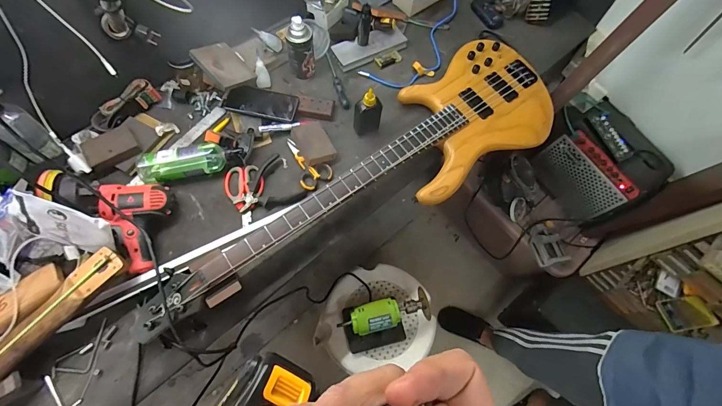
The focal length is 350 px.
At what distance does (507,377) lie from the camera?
1.31 metres

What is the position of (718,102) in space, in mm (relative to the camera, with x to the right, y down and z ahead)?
(912, -255, 896)

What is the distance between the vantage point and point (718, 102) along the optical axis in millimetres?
892

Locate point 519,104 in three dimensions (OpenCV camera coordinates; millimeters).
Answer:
(389, -242, 864)

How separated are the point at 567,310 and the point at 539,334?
0.24 m

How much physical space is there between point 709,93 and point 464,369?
3.851 feet

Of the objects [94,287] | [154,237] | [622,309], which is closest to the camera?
[94,287]

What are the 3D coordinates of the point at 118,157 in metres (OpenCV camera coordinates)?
(-0.527, -0.099, 0.764)

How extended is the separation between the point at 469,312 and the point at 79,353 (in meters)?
1.23

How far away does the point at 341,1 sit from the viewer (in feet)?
3.16

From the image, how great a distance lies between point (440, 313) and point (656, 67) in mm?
1067

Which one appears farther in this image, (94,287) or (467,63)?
(467,63)

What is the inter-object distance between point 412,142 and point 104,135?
2.246 feet

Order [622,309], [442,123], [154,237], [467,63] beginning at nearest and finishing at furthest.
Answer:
[154,237] < [442,123] < [467,63] < [622,309]

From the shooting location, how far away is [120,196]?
26.75 inches

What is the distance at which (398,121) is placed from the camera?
2.926 feet

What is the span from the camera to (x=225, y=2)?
80.8cm

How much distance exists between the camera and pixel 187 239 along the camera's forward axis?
0.74 m

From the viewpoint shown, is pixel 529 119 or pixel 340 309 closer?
pixel 529 119

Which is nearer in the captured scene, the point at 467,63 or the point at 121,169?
the point at 121,169

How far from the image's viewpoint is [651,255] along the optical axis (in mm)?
925

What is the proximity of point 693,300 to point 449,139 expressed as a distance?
764 mm

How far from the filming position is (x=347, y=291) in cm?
101.1
